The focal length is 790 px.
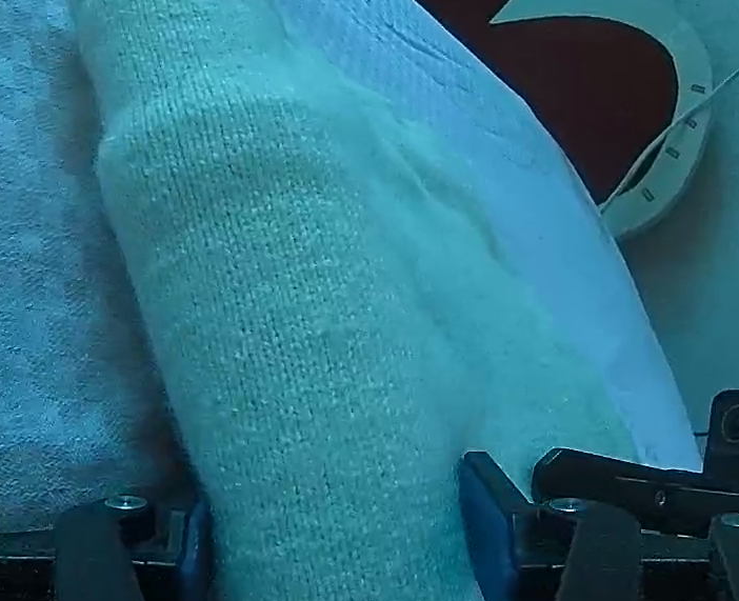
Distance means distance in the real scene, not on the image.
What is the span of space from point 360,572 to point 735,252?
106.9cm

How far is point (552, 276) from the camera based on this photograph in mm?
482

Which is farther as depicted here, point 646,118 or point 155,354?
point 646,118

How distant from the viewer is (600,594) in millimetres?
84

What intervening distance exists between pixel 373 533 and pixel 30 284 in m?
0.075

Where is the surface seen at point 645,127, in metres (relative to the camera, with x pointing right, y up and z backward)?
(0.394, 0.243, -1.051)

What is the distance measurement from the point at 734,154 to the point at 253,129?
1.094 metres

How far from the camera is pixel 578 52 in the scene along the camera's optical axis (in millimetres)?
1112

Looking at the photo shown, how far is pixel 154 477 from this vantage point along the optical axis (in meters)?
0.134

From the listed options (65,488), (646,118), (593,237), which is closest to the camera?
(65,488)

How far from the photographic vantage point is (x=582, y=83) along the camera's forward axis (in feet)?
3.621

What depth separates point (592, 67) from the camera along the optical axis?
1098mm

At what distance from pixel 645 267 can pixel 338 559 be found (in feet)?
3.515

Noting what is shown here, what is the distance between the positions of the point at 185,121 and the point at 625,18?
3.617 feet

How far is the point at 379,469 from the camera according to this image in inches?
5.19

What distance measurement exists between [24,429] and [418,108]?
293 millimetres

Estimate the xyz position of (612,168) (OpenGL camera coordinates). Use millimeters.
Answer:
(344, 185, -1068)

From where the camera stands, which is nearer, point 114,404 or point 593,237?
point 114,404

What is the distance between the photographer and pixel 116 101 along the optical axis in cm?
13.9

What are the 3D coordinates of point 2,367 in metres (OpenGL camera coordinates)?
(-0.061, -0.012, -0.120)

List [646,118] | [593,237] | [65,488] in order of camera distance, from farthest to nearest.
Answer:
1. [646,118]
2. [593,237]
3. [65,488]

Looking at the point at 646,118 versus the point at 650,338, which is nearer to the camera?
the point at 650,338

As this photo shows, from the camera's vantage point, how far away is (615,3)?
109.1 cm
